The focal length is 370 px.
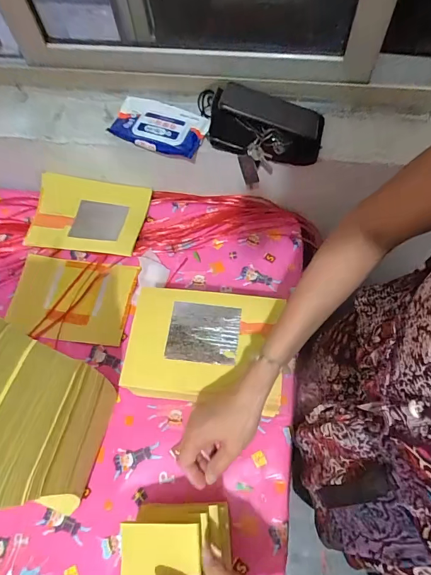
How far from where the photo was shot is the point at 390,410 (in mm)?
305

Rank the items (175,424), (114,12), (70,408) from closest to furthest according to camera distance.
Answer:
1. (70,408)
2. (175,424)
3. (114,12)

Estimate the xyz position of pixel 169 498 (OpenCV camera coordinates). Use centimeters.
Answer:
(-7.0, 32.2, 56.1)

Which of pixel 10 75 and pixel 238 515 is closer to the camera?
pixel 238 515

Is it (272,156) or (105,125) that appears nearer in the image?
(272,156)

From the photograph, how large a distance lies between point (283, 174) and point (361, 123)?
0.16 metres

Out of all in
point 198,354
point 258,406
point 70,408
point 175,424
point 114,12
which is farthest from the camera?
point 114,12

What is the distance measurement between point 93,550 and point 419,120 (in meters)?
0.85

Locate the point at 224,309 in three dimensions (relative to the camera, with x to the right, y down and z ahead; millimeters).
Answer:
(14, 33, 561)

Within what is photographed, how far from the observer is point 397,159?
63.3 cm

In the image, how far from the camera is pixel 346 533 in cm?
46.3

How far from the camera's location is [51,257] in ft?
2.43

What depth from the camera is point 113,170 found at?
756mm

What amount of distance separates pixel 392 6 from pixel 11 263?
2.521ft

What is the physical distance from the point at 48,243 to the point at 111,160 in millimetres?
205

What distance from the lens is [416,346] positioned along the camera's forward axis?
275mm

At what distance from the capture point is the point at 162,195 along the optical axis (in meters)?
0.78

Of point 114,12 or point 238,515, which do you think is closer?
point 238,515

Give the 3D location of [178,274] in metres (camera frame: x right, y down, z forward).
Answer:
(-0.072, -0.024, 0.712)

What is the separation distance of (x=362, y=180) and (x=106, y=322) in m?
0.54

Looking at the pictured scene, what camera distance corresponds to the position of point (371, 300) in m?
0.43

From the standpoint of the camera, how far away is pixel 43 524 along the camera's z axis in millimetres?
553

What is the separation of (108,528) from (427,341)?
20.82 inches
